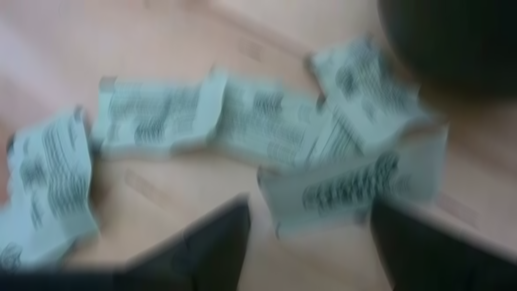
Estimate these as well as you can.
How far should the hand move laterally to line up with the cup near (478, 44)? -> Roughly 5.2 cm right for the cup near (478, 44).
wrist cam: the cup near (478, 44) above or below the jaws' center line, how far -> Shift 5.8 cm up to line up.
